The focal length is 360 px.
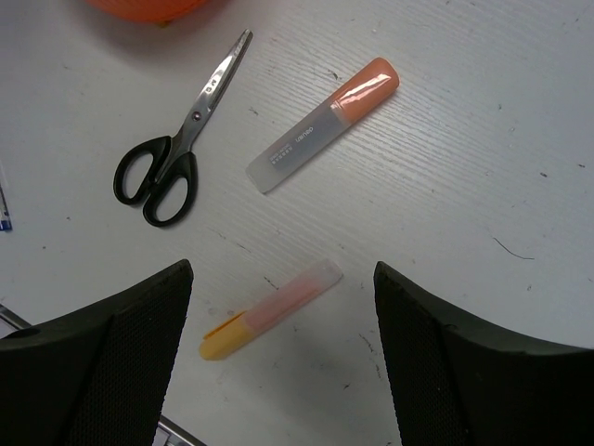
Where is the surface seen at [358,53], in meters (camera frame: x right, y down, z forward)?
(0.042, -0.119, 0.246)

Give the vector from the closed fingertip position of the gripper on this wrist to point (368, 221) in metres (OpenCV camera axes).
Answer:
(0.055, -0.021, 0.104)

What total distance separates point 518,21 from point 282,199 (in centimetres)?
19.0

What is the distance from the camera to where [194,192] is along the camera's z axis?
27.3cm

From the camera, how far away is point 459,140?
239 millimetres

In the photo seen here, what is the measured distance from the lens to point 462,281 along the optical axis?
0.802ft

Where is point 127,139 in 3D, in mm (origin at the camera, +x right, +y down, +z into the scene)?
(-132, -69, 281)

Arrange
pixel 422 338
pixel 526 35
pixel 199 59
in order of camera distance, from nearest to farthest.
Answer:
pixel 422 338
pixel 526 35
pixel 199 59

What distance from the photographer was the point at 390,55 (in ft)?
0.796

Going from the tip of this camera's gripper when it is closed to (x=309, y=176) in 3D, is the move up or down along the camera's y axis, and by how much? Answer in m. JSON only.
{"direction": "up", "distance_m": 0.054}

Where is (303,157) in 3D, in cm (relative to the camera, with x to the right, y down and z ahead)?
(0.4, -4.9, 25.2)

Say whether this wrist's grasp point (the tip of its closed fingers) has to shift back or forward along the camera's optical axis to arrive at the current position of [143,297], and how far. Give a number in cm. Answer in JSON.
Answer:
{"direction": "back", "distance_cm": 4.7}

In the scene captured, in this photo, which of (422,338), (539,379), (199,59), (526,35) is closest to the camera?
(539,379)

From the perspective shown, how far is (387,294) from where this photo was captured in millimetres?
126

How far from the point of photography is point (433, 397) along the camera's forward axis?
0.084 m

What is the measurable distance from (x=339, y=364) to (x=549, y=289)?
15.0cm

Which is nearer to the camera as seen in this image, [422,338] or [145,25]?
[422,338]

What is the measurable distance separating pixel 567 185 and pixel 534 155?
0.028 meters

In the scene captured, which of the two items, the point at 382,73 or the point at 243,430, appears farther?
the point at 243,430

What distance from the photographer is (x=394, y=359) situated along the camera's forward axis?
117 mm

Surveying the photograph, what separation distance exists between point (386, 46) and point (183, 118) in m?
0.154

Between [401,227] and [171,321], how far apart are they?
0.565 feet

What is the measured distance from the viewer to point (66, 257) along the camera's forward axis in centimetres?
29.9

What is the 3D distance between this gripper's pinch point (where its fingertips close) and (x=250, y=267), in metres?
0.125

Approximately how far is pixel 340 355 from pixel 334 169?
0.438 ft

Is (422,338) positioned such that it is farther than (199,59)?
No

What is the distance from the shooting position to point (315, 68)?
25.2 centimetres
